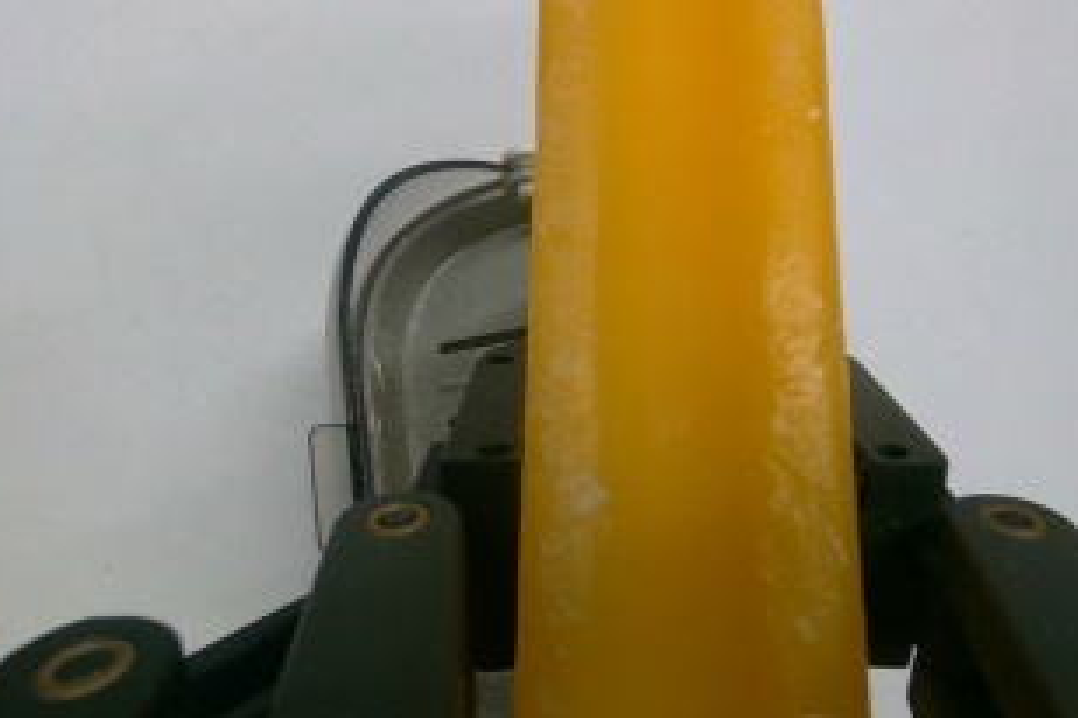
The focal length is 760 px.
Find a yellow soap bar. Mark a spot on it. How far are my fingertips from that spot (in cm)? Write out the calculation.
Where the fingertips would meet: pixel (646, 387), depth ≈ 10.8 cm
Yellow soap bar: pixel (691, 691), depth ≈ 6.9 cm
Ahead = object depth − fingertip depth = 6.9 − 10.8 = -3.9 cm
Right of the fingertips ≈ 0.2 cm
Down from the fingertips ≈ 2.9 cm
Total distance = √(ahead² + right² + down²) = √((-3.9)² + 0.2² + 2.9²) = 4.9 cm
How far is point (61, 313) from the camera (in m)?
0.176
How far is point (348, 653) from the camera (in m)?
0.060
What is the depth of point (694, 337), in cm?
7.6
